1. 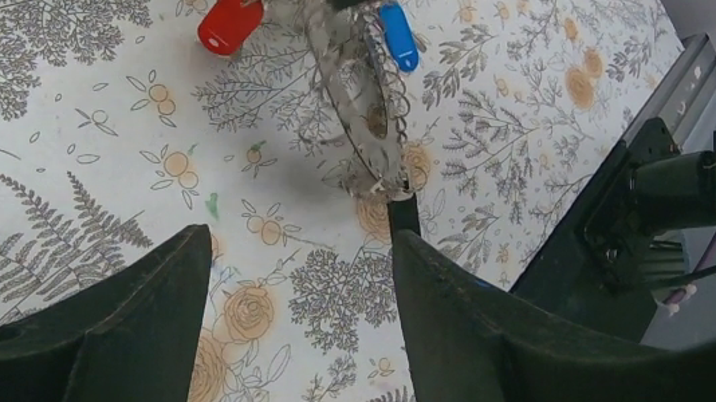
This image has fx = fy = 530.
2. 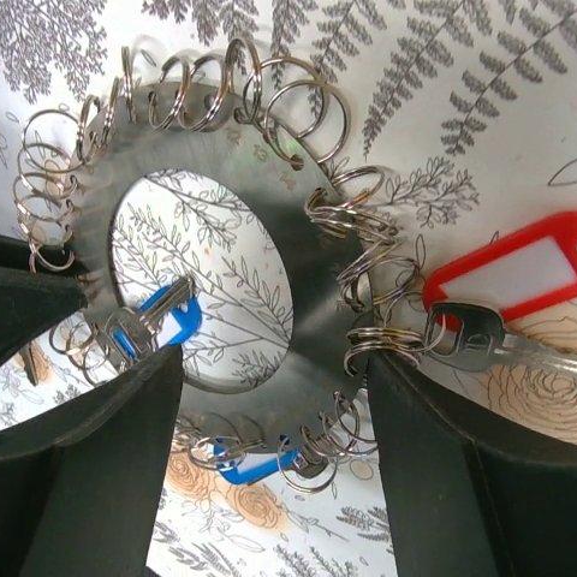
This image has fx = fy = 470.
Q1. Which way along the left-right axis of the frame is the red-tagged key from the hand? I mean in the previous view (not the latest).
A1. left

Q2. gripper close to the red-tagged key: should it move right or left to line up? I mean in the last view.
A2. right

